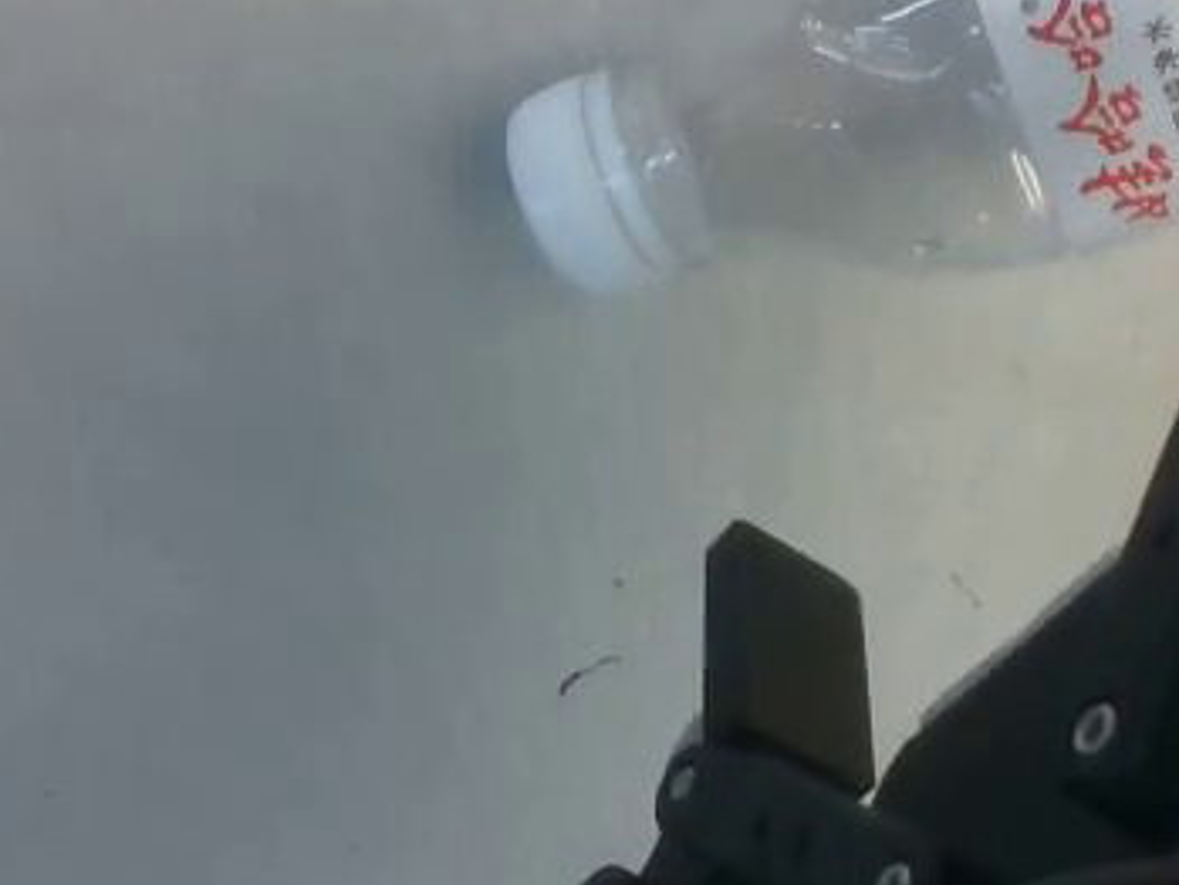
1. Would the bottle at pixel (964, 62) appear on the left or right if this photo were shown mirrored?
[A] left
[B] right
[A] left
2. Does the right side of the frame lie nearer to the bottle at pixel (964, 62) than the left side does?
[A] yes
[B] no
[A] yes
